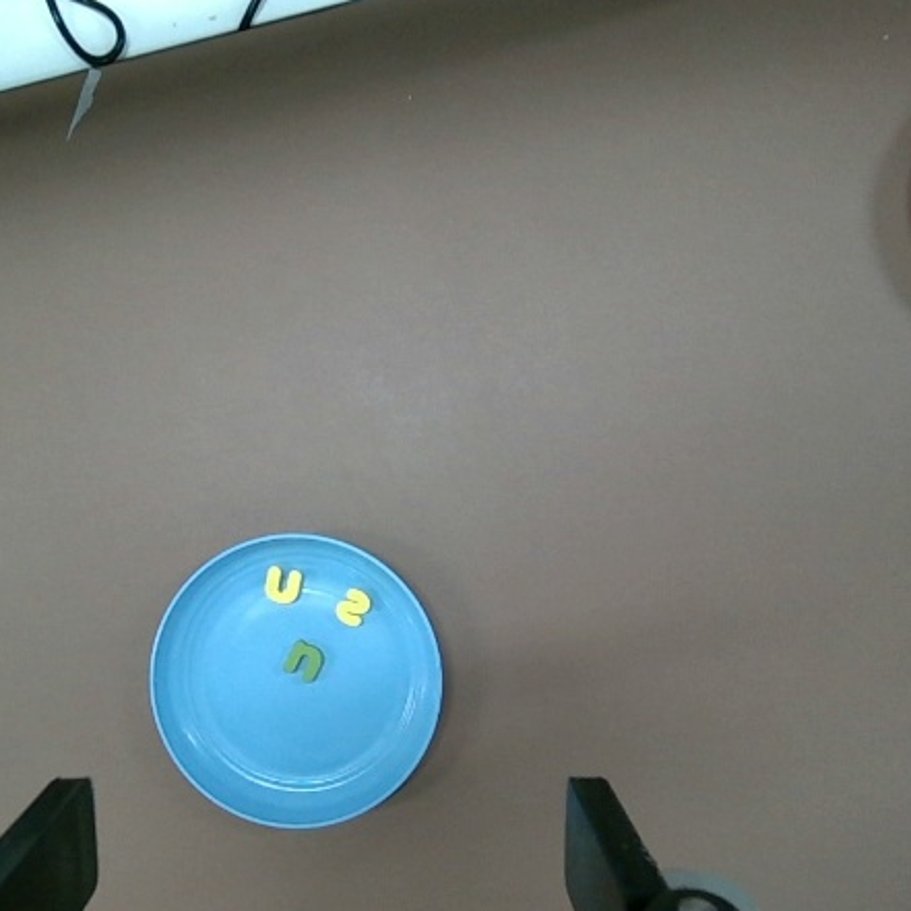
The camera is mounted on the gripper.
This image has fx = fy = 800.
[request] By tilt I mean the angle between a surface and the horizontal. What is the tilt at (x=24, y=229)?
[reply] 0 deg
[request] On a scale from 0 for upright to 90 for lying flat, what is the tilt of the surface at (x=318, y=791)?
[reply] 68 deg
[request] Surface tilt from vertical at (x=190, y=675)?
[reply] 72 deg
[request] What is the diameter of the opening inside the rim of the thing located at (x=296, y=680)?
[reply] 18.7cm
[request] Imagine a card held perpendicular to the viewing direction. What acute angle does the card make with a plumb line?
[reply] 86 deg
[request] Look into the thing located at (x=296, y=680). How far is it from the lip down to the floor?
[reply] 1.5cm
